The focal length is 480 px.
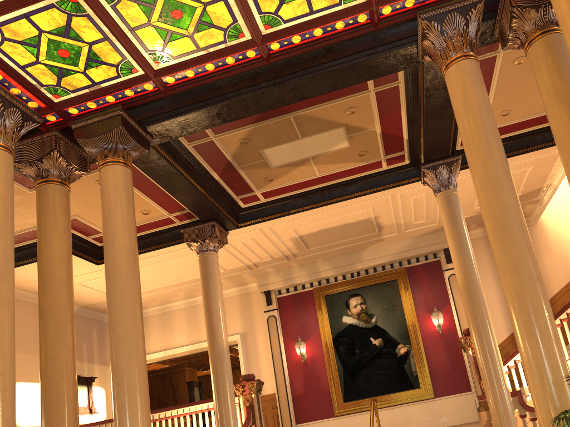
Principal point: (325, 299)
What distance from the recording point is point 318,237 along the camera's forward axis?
11.3m

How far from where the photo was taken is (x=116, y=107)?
5741 mm

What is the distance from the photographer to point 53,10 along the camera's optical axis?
444cm

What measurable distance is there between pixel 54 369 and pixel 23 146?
2649mm

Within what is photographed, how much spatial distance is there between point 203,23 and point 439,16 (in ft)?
7.75

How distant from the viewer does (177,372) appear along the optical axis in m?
16.2

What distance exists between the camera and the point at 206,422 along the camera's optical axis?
30.5ft

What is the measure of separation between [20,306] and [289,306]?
6.38 metres

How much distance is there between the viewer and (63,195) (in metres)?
5.63

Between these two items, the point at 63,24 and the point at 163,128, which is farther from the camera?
the point at 163,128

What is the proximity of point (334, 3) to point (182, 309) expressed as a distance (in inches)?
419

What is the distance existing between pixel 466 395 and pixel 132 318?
8.98 metres

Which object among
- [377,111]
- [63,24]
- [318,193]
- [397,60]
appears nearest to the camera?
[63,24]

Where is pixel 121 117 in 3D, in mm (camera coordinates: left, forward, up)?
(2274, 5378, 2025)

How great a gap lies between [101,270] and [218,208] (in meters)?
4.23

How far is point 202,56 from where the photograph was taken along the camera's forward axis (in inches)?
207

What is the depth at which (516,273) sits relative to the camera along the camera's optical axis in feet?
14.0

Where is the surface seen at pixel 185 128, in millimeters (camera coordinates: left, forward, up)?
(1723, 5937, 2106)

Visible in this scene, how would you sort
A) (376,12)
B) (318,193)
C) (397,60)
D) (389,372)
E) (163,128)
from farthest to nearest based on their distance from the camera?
(389,372), (318,193), (163,128), (397,60), (376,12)

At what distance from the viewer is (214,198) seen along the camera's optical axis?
7.95 metres

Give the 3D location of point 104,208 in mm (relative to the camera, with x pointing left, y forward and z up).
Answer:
(2422, 5327, 1007)

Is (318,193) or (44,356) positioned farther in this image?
(318,193)

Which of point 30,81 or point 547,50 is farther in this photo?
point 30,81
